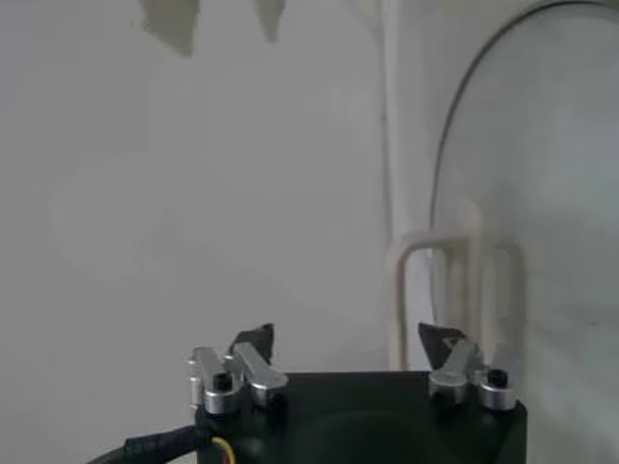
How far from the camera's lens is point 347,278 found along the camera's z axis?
0.579 metres

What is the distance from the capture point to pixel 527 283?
0.700 feet

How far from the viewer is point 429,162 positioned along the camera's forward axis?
371mm

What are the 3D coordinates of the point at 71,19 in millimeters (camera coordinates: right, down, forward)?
(-300, -268, 532)

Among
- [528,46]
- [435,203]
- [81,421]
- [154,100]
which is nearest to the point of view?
[528,46]

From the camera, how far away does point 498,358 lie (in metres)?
0.259

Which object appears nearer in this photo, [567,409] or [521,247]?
[567,409]

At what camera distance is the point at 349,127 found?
0.554m

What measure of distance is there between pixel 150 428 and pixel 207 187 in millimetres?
360

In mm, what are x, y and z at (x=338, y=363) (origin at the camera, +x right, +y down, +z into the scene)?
(42, 190, 595)

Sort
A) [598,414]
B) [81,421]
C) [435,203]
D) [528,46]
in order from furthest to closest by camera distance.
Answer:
[81,421]
[435,203]
[528,46]
[598,414]

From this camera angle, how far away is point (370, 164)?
1.839 ft

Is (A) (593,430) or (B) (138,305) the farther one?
(B) (138,305)

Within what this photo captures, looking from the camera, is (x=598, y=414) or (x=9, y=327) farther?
(x=9, y=327)

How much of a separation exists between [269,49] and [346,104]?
0.396ft

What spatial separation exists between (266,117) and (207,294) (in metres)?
0.253

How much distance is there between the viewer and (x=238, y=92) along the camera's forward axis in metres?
0.545

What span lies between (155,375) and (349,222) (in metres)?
0.350

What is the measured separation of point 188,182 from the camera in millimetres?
559

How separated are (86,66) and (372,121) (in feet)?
1.233

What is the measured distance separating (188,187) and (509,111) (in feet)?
1.424

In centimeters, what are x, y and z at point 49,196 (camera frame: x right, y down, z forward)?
(-34.5, -4.8, 56.0)

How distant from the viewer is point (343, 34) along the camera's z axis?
53.7 centimetres
